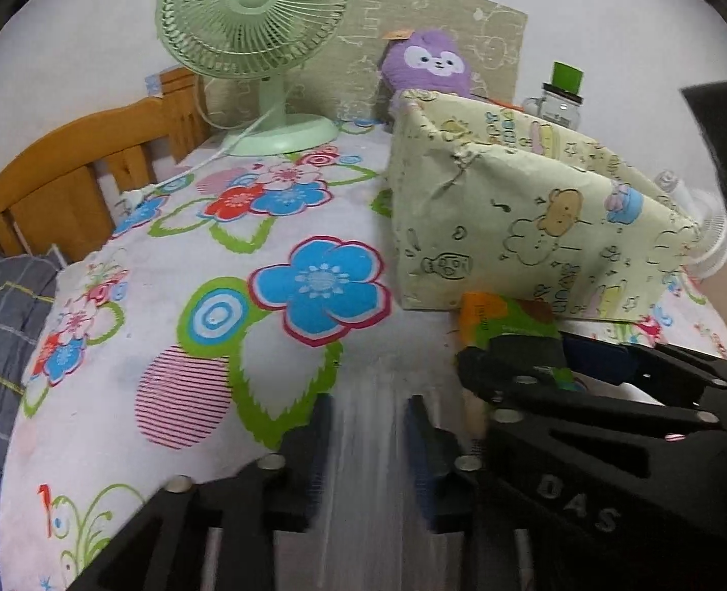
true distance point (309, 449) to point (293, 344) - 7.6 cm
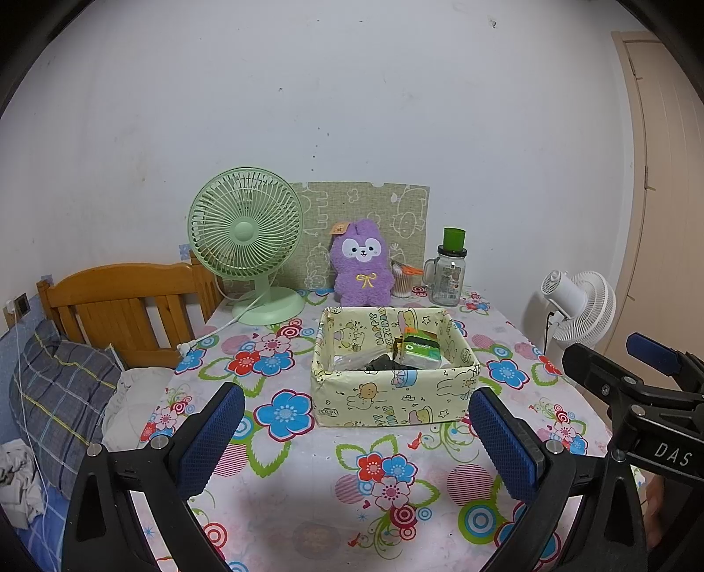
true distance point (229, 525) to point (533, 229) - 101.3 cm
